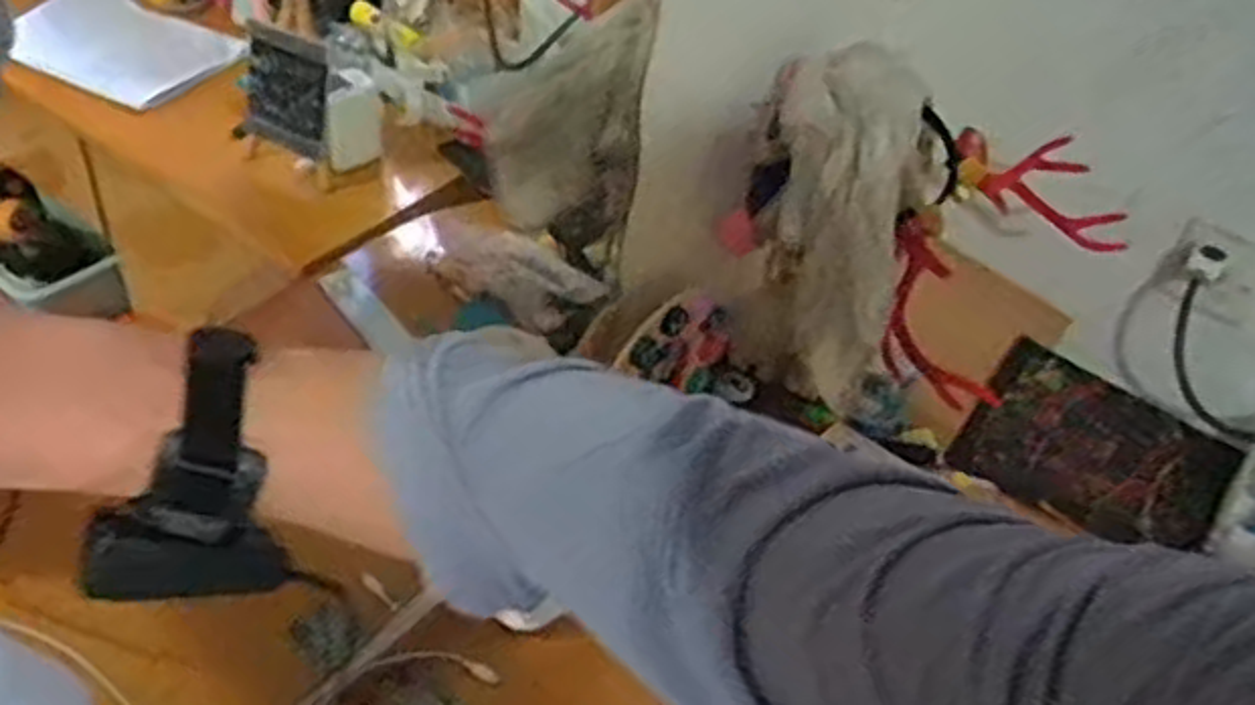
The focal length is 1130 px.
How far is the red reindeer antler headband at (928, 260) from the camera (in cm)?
95.4
